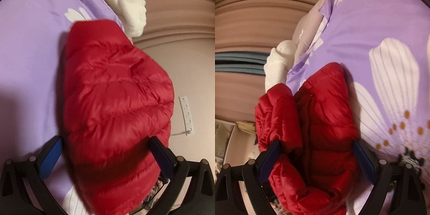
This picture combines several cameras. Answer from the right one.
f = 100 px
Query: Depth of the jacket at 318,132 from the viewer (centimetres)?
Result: Around 11.8 centimetres
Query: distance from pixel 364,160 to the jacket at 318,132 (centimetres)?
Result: Around 6.2 centimetres
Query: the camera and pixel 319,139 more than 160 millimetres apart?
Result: No
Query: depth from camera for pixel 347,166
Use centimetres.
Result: Around 9.3 centimetres
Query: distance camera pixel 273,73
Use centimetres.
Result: Around 49.3 centimetres
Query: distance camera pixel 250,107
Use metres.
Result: Around 1.352 metres
